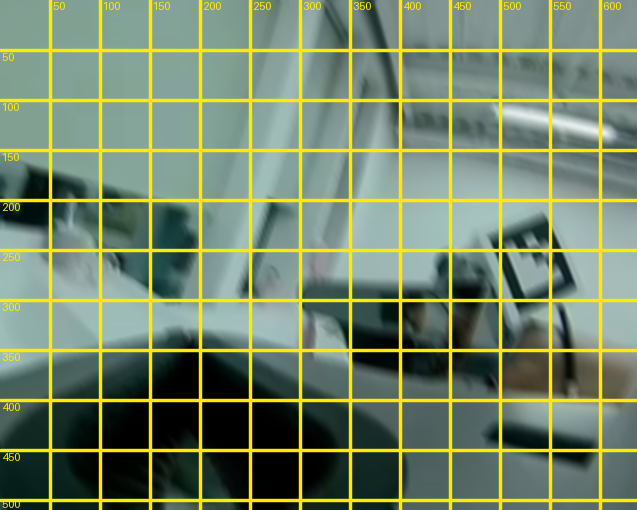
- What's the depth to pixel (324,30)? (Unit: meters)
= 2.21
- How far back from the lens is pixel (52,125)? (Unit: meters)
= 0.68
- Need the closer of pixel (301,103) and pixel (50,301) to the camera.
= pixel (50,301)
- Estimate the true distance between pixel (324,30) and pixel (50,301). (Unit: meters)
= 2.52
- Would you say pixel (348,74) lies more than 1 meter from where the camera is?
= Yep.
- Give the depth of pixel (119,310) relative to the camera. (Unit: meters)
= 0.58
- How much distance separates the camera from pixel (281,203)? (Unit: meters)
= 2.39
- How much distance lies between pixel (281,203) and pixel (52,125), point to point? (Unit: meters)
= 1.77
